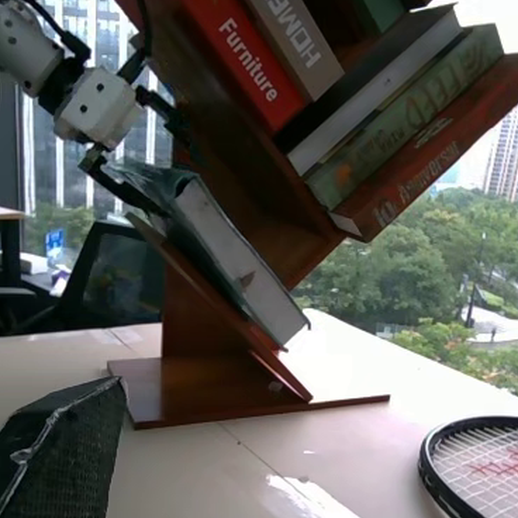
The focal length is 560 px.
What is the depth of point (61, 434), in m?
0.075
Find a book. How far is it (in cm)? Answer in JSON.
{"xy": [435, 148], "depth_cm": 48.3}
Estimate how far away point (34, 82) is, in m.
0.423
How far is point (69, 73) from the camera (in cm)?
43.0
